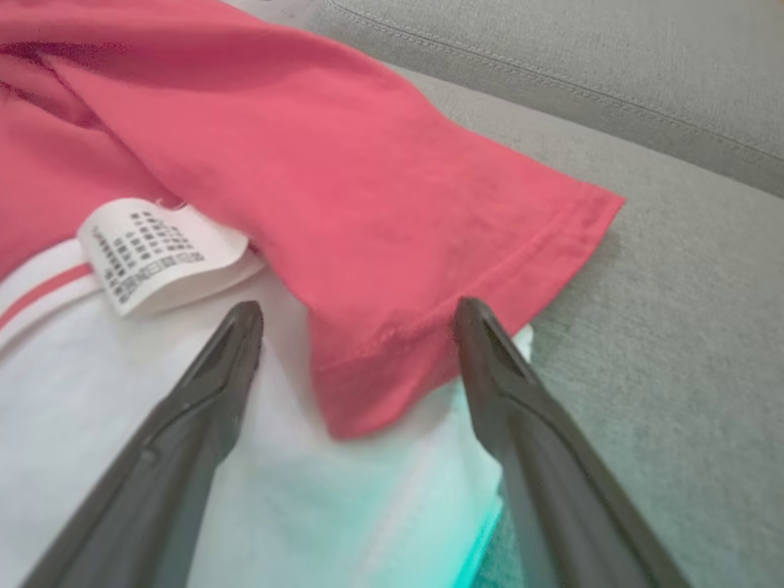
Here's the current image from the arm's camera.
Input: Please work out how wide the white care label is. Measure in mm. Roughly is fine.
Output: Approx. 29 mm.
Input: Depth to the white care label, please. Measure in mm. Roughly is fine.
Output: Approx. 99 mm.
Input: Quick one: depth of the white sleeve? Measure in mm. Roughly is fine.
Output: Approx. 92 mm.
